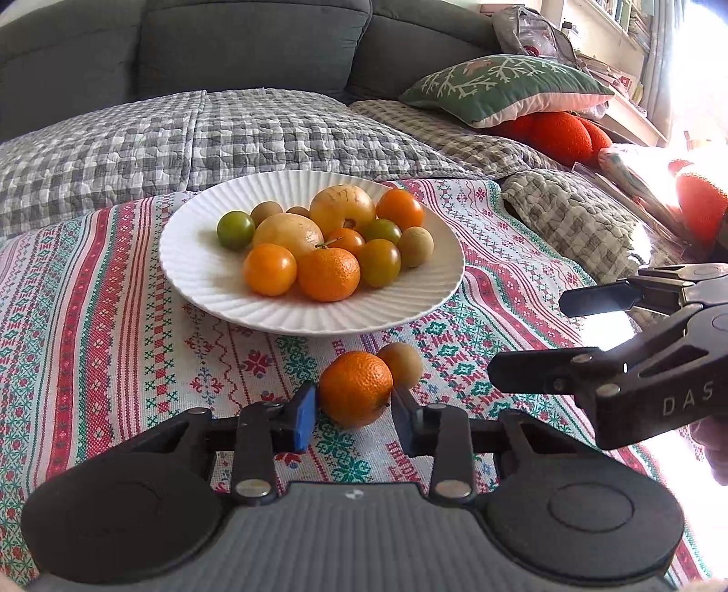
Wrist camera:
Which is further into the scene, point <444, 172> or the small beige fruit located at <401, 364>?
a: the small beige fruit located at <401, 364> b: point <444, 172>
b
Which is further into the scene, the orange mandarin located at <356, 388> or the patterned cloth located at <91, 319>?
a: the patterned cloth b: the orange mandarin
a
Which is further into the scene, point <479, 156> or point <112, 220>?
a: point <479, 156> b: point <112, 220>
a
